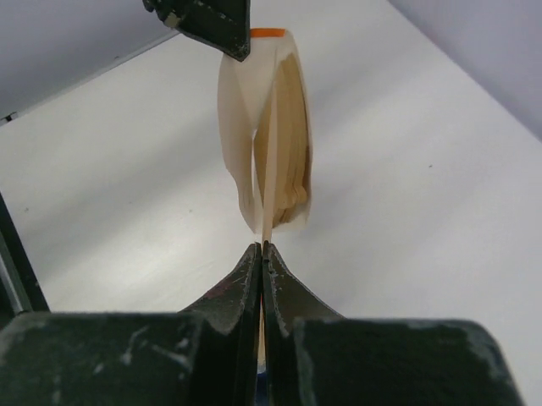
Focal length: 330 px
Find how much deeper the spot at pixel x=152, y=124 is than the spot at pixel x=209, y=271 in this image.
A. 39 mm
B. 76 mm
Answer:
B. 76 mm
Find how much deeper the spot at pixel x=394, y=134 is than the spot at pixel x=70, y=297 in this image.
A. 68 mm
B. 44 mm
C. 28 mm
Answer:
A. 68 mm
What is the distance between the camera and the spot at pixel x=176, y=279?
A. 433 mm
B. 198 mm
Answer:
A. 433 mm
